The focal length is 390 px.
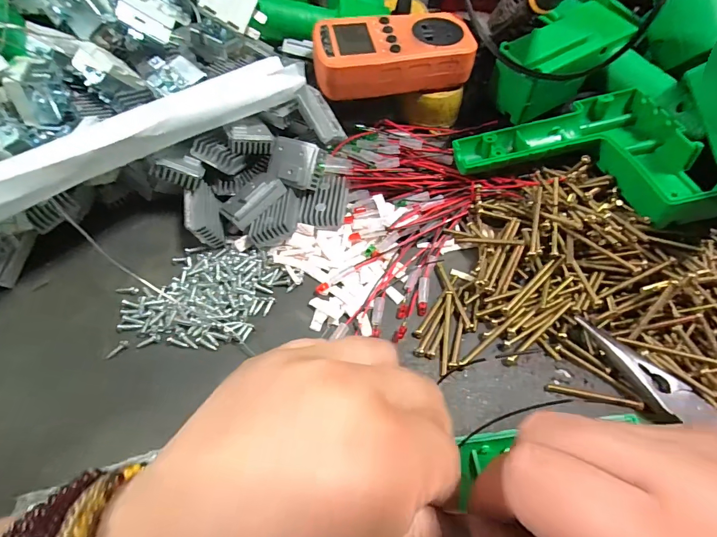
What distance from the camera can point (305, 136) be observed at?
0.333 m

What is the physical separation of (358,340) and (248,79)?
224 mm

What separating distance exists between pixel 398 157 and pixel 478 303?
5.30 inches

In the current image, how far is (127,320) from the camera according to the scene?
25.3cm

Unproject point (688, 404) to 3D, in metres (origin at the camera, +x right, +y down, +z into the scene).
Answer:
(0.185, 0.076, 0.217)

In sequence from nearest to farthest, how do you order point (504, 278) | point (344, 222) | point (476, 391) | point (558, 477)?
point (558, 477) → point (476, 391) → point (504, 278) → point (344, 222)

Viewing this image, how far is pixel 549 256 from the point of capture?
0.867 feet

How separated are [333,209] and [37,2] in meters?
0.282

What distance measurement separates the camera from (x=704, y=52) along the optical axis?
29.2 cm

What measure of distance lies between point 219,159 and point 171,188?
40mm

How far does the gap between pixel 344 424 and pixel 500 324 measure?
6.88 inches

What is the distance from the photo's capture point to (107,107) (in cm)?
29.7

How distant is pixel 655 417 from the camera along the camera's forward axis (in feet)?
0.731

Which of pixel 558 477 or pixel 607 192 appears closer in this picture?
pixel 558 477

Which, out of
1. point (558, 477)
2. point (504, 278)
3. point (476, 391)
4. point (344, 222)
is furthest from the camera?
point (344, 222)

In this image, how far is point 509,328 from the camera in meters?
0.246

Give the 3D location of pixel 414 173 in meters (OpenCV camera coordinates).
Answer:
(0.045, -0.077, 0.314)

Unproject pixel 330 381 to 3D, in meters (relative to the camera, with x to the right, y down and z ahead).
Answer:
(-0.008, 0.033, 0.113)

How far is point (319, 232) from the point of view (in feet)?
0.938

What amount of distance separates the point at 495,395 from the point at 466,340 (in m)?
0.037

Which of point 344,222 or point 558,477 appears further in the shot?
point 344,222

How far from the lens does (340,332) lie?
0.250m
